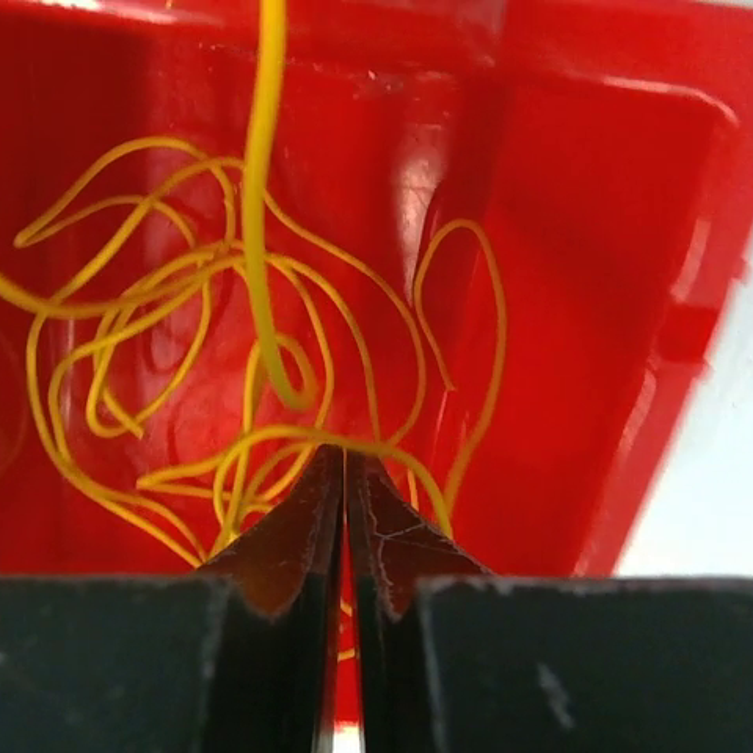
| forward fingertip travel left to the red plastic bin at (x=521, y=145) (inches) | 1.3 |
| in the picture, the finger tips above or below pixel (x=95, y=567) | above |
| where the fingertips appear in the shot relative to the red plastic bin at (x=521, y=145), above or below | below |
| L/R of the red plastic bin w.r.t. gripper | right |
